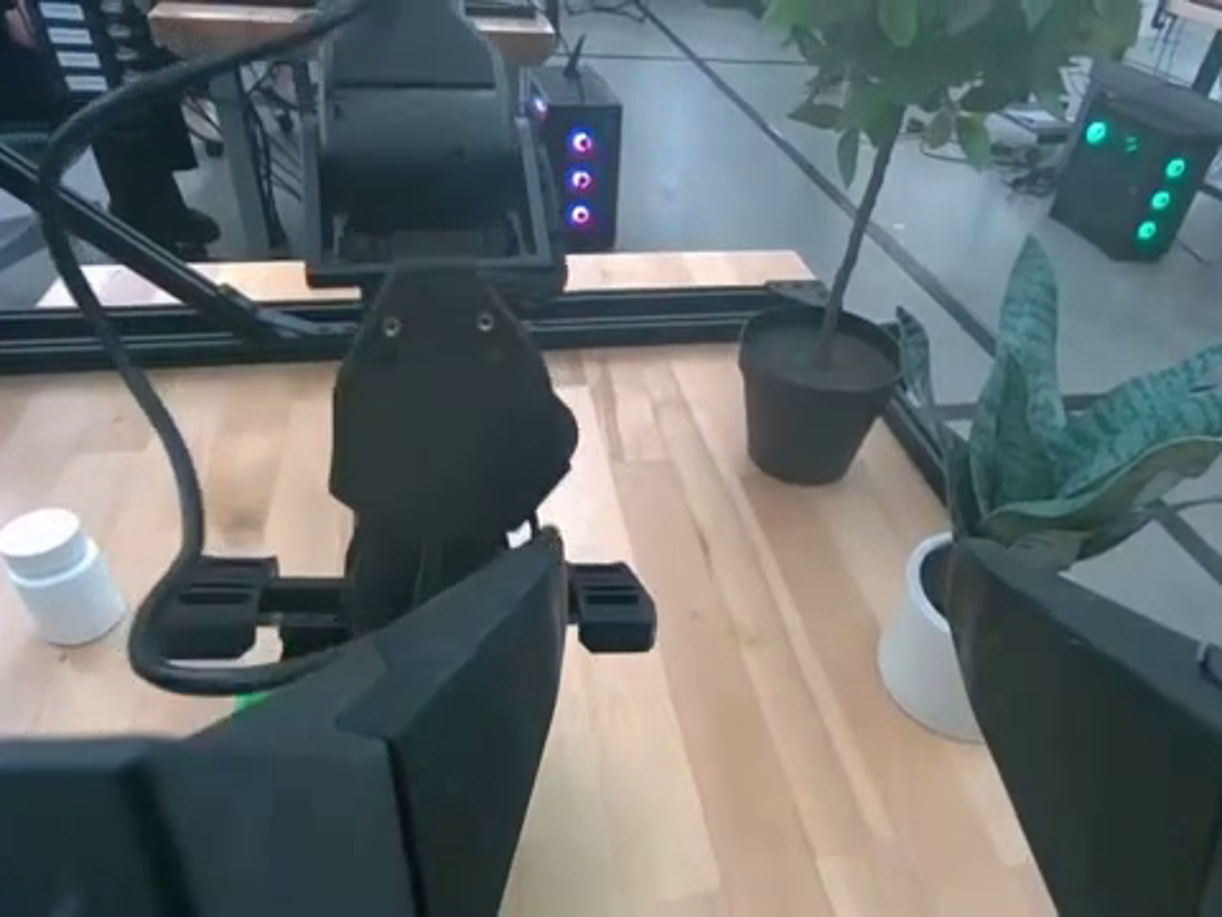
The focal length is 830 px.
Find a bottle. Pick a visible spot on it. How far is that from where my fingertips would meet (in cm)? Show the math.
Where the fingertips would meet: at (759, 597), depth ≈ 10.9 cm
Bottle: at (59, 574), depth ≈ 43.3 cm
Forward = object depth − fingertip depth = 43.3 − 10.9 = 32.4 cm
Right of the fingertips ≈ -33.8 cm
Down from the fingertips ≈ 4.4 cm
Distance = √(forward² + right² + down²) = √(32.4² + (-33.8)² + 4.4²) = 47.0 cm
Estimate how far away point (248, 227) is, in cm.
195.5
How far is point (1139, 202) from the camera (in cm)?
308.8
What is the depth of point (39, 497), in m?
0.547
